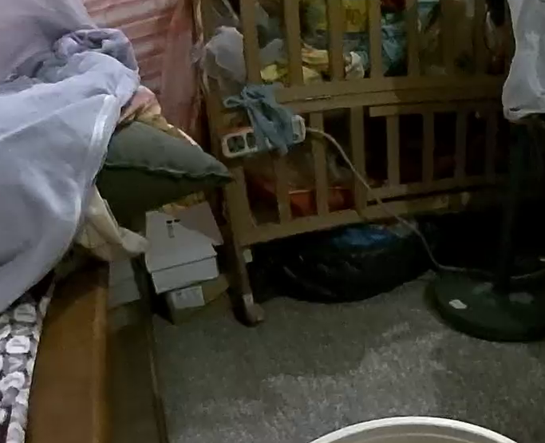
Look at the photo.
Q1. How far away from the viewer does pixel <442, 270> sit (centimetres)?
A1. Approx. 121 centimetres.

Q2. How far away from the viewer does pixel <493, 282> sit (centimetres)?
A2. Approx. 110 centimetres.

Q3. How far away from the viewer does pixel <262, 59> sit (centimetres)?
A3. Approx. 100 centimetres.

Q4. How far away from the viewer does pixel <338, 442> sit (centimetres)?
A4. Approx. 37 centimetres.

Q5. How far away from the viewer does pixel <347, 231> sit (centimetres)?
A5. Approx. 117 centimetres.

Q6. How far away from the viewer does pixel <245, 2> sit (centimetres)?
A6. Approx. 93 centimetres.

